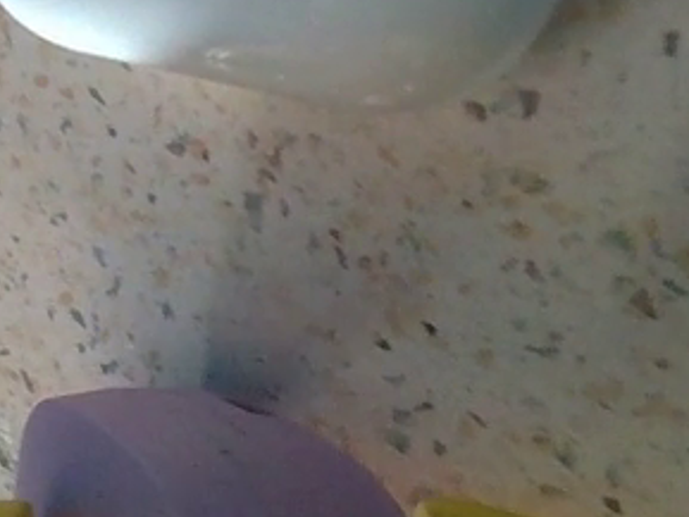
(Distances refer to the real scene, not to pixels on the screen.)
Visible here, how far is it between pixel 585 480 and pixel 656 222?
0.026 metres

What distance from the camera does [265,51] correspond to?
0.068 metres

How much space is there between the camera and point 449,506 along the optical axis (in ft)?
0.296

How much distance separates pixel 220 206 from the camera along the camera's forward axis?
0.104 m

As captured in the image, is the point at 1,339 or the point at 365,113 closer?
the point at 365,113

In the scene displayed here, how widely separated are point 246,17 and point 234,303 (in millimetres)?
48

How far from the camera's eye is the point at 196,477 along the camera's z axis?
0.279ft

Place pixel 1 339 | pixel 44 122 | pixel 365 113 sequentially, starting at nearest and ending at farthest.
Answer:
pixel 365 113
pixel 44 122
pixel 1 339

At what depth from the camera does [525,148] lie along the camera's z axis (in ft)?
0.266

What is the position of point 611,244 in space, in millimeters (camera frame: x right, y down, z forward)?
(22, -1, 80)

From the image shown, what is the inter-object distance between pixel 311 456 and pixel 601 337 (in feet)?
0.096

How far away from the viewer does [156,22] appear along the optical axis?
0.071 m

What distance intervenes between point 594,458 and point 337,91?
42 millimetres

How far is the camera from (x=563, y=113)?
0.078m

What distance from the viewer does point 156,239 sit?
0.368 ft

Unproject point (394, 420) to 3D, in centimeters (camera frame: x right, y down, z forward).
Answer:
(0.5, 1.7, 10.1)

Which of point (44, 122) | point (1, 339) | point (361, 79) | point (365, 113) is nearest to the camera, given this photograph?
point (361, 79)

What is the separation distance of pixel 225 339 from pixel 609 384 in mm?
45

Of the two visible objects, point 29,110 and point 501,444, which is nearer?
point 501,444

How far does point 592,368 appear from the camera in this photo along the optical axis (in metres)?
0.085

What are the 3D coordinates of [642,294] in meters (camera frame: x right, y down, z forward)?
(0.024, 0.003, 0.080)

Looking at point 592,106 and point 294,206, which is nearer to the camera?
point 592,106

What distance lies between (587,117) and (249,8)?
2.9 cm
